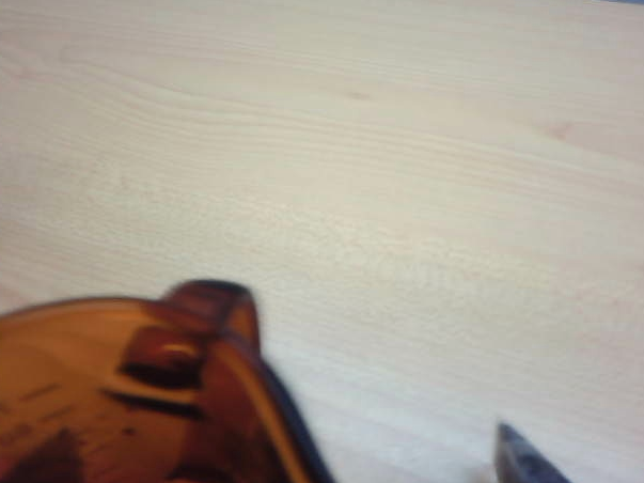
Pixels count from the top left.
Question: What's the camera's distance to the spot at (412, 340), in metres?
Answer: 0.133 m

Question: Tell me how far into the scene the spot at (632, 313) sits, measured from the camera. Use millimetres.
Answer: 140 mm

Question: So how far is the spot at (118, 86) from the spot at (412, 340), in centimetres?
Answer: 19.3 cm

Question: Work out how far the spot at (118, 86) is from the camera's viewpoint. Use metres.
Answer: 0.240 m

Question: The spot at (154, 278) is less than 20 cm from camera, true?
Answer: yes

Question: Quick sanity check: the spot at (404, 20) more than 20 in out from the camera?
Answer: no

